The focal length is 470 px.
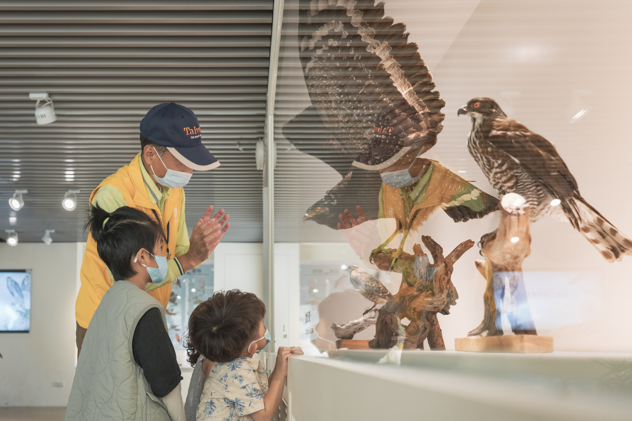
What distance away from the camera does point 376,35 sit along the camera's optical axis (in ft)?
1.34

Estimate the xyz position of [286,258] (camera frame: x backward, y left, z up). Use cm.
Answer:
(-145, 9, -15)

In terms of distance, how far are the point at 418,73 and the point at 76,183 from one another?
4.70 metres

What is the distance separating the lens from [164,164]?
145 centimetres

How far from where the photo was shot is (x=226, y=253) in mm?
7496

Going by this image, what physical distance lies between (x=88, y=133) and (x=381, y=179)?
3372 mm

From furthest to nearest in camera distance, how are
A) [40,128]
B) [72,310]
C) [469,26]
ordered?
[72,310] → [40,128] → [469,26]

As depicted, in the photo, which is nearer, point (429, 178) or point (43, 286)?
point (429, 178)

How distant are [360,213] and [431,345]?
22cm

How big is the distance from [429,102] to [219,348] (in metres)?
1.00

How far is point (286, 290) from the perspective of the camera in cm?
144

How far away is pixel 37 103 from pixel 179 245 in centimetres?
181

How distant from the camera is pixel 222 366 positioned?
3.75 ft

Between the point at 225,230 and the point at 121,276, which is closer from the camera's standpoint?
the point at 121,276

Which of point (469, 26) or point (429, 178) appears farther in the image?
point (429, 178)

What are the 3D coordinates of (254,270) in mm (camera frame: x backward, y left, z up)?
(-7492, 966, -947)

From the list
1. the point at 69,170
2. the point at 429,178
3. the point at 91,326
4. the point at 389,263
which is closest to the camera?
the point at 429,178

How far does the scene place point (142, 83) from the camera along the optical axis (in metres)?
2.64

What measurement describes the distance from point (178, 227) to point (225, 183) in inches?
119

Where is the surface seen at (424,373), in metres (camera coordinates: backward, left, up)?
(-0.27, -0.06, -0.09)

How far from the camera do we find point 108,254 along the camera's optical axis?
1.12 m

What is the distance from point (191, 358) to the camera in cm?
135

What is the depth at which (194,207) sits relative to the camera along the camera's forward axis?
5.45m
